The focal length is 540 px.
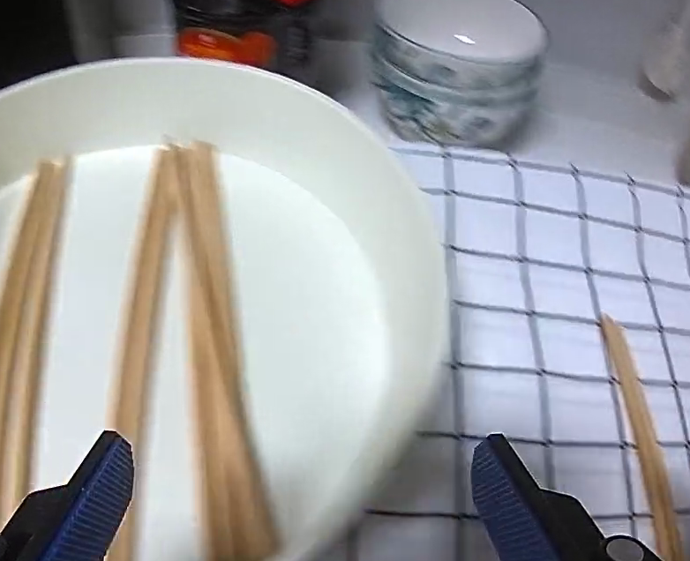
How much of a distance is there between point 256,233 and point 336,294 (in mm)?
55

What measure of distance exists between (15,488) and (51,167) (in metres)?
0.20

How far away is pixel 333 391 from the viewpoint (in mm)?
225

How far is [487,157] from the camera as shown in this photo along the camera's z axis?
0.35 metres

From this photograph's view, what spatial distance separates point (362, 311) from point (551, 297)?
0.404 ft

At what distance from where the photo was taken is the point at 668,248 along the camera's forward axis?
336 millimetres

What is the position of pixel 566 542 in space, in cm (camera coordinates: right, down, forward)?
(3.6, 4.2, 7.5)

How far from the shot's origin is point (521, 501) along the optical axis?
88mm

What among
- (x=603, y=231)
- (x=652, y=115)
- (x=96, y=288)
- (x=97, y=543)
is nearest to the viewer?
(x=97, y=543)

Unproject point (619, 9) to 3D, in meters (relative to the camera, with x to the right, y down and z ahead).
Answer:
(0.233, -0.226, 0.369)

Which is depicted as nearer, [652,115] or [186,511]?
[186,511]

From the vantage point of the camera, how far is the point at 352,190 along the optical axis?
268 mm

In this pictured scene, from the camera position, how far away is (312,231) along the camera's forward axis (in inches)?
11.02

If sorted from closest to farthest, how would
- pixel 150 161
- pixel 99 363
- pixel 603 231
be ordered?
pixel 99 363
pixel 150 161
pixel 603 231

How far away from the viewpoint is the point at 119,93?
0.28 m

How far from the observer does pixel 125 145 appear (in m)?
0.30

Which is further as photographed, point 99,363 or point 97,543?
point 99,363

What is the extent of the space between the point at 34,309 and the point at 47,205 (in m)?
0.07

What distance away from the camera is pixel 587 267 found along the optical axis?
1.050ft

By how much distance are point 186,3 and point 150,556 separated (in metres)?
0.30

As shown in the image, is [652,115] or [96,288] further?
[652,115]

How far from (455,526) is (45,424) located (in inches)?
7.10

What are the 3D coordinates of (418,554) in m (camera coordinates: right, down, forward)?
(0.032, 0.113, 0.204)
